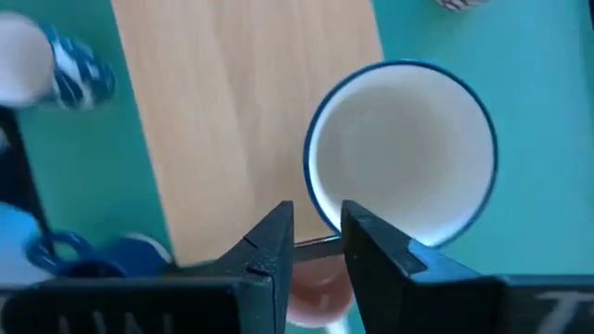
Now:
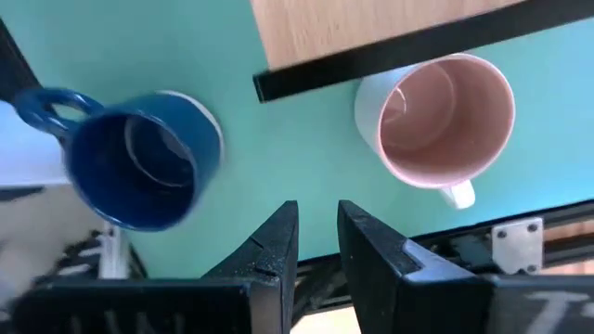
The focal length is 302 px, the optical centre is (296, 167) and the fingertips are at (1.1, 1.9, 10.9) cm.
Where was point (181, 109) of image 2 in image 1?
[140, 253]
